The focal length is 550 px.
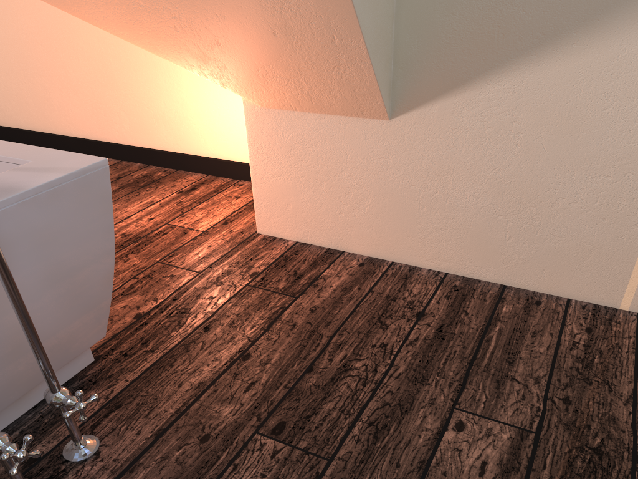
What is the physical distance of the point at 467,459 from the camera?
1332mm

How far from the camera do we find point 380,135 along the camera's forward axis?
1.90m

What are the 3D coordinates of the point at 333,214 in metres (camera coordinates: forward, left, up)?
(2.16, -0.06, 0.19)

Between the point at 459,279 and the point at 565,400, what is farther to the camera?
the point at 459,279

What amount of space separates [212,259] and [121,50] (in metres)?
1.47

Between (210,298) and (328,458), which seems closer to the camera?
(328,458)

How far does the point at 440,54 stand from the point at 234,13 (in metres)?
0.63

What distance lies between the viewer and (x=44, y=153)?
1304mm

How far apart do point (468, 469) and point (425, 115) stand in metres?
1.08

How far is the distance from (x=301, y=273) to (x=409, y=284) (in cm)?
40

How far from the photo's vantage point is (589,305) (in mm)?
1854

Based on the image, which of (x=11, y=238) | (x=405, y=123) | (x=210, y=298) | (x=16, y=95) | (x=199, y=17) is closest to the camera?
(x=11, y=238)

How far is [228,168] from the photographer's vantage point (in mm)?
2966

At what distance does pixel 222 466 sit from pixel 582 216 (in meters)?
1.29

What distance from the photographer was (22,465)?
1.35 metres

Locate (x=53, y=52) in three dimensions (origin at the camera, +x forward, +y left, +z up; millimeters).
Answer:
(3161, 1518, 1195)

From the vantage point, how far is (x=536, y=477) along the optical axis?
1283mm

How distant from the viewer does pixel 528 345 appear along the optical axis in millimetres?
1685

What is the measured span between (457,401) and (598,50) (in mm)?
1019

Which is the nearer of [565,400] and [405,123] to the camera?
[565,400]

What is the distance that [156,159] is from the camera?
318 centimetres

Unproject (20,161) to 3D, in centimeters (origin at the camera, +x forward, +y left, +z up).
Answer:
(127, 69, 23)

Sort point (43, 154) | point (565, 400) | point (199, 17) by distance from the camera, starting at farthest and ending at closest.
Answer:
1. point (199, 17)
2. point (565, 400)
3. point (43, 154)
